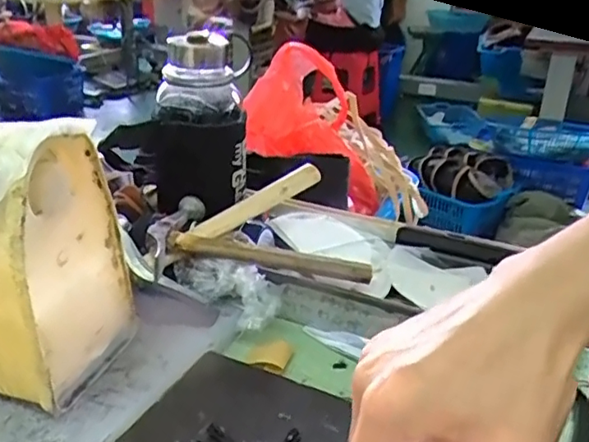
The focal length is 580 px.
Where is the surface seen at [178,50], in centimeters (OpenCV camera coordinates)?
(-11.9, -17.6, 59.9)

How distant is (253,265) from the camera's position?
57.4 centimetres

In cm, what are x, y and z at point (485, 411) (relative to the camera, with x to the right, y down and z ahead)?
(6.5, 6.5, 19.9)

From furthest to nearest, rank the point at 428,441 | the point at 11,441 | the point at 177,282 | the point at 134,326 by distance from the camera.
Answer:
the point at 177,282
the point at 134,326
the point at 11,441
the point at 428,441

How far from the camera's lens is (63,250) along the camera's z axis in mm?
436

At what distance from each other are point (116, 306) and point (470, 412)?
0.366m

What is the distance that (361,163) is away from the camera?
1.057 m

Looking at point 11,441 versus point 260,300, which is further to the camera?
point 260,300

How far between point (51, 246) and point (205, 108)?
0.252 metres

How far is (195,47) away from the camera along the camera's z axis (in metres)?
0.596

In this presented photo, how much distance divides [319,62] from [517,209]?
1384 mm

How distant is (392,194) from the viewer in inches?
40.46

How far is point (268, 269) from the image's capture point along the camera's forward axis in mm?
573

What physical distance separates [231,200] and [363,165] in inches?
17.54

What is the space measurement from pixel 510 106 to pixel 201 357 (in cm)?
213.6

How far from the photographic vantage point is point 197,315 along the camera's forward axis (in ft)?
1.771

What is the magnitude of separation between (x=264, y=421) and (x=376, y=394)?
0.256m

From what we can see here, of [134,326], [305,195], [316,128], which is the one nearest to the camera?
[134,326]

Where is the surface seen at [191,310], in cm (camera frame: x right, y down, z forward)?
(-9.6, 8.4, 54.1)

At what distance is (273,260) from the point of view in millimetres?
564

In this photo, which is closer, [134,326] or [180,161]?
[134,326]

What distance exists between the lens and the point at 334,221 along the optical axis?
66.6cm
